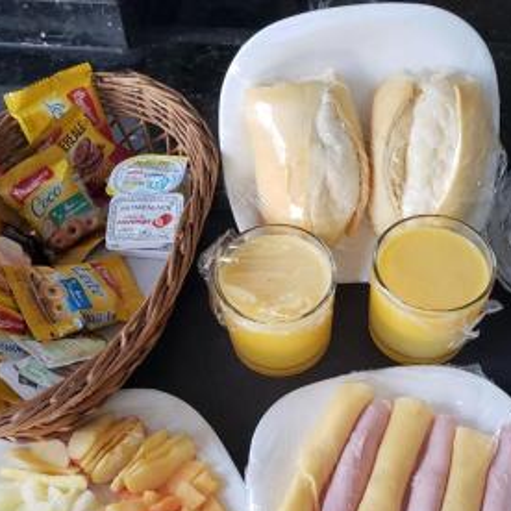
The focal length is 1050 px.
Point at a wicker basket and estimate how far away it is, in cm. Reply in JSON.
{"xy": [141, 332], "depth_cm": 63.7}
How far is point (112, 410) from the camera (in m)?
0.672
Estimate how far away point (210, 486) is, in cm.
64.3
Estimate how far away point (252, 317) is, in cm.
65.2
